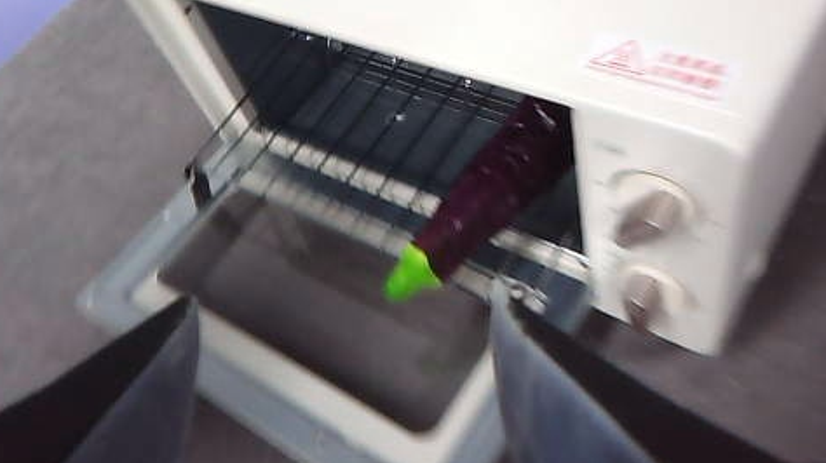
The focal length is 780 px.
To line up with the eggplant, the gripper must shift right.
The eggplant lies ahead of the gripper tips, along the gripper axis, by 260 mm.
